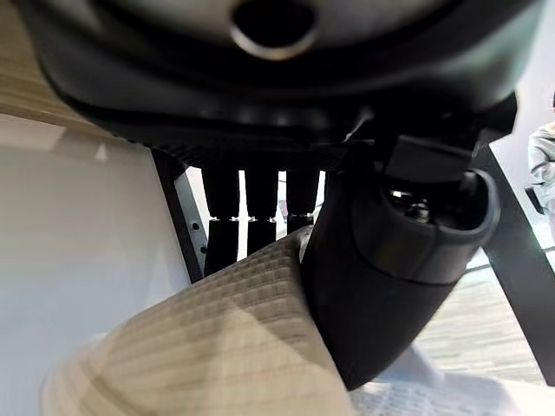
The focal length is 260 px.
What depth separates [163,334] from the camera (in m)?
0.086

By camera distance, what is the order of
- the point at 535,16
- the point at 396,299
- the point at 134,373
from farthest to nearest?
the point at 134,373, the point at 396,299, the point at 535,16

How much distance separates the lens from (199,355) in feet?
0.251

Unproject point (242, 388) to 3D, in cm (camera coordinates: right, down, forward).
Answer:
(-1.2, 4.3, 6.7)

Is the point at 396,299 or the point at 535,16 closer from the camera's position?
the point at 535,16

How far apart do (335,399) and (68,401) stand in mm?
95

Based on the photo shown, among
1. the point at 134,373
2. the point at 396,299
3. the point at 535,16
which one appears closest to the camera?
the point at 535,16

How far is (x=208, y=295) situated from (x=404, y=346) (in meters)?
0.061

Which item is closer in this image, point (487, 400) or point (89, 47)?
point (89, 47)

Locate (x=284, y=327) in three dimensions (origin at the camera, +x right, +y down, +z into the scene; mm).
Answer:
(-1, 29, 70)

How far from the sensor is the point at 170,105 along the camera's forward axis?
5.3 centimetres

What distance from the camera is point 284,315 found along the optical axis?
7.2cm

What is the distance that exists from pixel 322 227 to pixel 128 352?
0.080 metres

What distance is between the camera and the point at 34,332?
0.172m

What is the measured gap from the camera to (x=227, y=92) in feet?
0.162

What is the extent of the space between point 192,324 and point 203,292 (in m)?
0.010

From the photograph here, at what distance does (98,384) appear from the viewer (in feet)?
0.291

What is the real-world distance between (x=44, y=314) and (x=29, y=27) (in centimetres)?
21.1

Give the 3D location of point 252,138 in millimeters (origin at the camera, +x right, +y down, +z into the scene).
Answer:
(-9, -18, 60)

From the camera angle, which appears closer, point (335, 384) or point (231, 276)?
point (335, 384)

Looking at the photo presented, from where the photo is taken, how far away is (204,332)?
8.0 centimetres

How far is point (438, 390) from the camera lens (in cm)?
10.2
